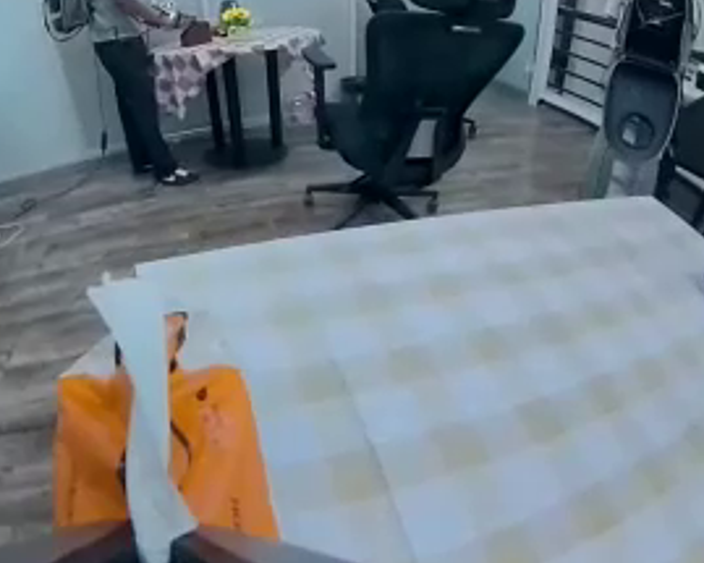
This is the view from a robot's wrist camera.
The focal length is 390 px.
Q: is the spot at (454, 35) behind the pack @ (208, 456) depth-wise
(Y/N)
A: Y
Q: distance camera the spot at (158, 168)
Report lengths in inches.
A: The distance between the lens and the spot at (158, 168) is 78.4 in.
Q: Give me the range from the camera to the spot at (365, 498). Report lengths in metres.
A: In camera coordinates, the spot at (365, 498) has a depth of 0.232 m.
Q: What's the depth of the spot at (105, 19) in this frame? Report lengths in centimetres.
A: The camera is separated from the spot at (105, 19) by 148.3 cm.
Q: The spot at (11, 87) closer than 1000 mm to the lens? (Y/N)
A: N
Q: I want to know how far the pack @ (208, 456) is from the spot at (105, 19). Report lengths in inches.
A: From the pack @ (208, 456) to the spot at (105, 19) it is 85.3 in.
